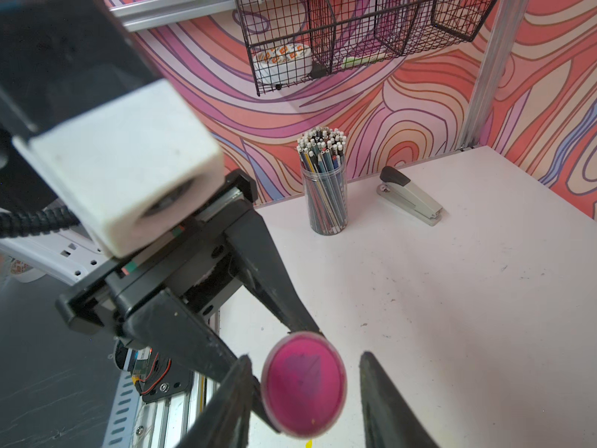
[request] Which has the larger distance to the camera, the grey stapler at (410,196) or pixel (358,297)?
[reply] the grey stapler at (410,196)
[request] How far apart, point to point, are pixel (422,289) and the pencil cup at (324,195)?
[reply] roughly 0.228 meters
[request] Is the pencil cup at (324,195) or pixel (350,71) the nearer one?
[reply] the pencil cup at (324,195)
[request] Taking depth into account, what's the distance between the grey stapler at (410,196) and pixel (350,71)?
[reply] roughly 0.283 meters
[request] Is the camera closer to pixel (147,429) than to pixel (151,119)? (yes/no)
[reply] no
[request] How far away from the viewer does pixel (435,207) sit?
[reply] roughly 0.484 meters
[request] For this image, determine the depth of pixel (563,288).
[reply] roughly 0.376 meters
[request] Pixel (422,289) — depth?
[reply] roughly 0.414 meters
